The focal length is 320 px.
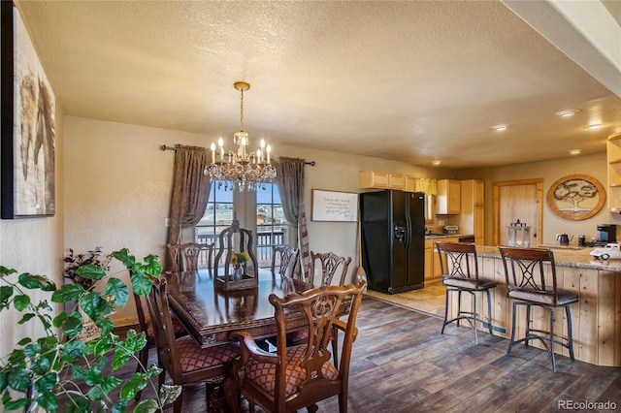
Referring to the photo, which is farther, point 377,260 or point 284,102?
point 377,260

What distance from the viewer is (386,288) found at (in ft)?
17.9

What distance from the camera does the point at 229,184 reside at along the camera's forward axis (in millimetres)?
4414

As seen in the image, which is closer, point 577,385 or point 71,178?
point 577,385

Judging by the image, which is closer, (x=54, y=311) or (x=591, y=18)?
(x=591, y=18)

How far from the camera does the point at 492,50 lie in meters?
2.07

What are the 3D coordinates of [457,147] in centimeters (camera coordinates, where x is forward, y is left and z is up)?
(509, -235, 94)

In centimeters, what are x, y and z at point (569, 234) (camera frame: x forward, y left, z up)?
(593, -480, -51)

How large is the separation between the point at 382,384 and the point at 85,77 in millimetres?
3383

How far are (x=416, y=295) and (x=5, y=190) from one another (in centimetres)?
533

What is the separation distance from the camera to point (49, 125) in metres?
2.05

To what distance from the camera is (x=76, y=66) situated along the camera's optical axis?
2.32 m

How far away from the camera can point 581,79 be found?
97.7 inches

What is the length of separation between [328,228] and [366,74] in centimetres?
330

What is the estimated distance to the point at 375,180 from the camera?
5695 millimetres

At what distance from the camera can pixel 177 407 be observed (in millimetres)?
1858

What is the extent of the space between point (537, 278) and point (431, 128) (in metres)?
2.02

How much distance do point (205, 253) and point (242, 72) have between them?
2953mm

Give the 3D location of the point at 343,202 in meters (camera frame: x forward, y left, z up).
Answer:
(5.57, -0.57, 0.08)

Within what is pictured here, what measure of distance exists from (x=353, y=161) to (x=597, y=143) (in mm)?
3637

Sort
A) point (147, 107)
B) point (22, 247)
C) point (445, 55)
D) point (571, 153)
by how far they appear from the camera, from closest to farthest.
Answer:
1. point (22, 247)
2. point (445, 55)
3. point (147, 107)
4. point (571, 153)

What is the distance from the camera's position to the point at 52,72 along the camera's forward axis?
240cm

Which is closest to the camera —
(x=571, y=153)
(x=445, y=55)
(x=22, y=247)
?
(x=22, y=247)
